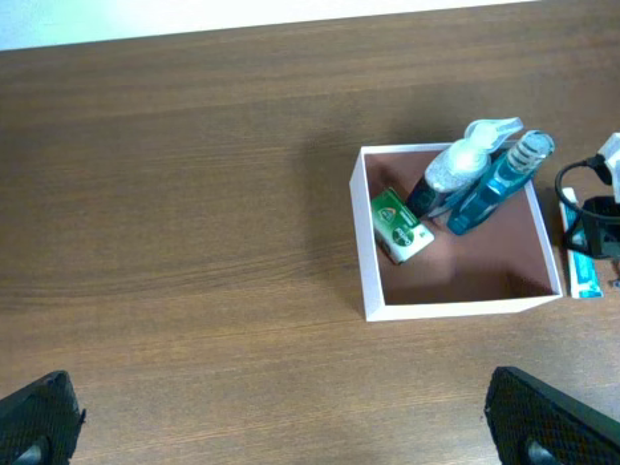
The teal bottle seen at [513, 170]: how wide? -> Just about 3.5 cm.
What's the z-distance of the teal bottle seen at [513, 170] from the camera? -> Close to 43.7 cm.
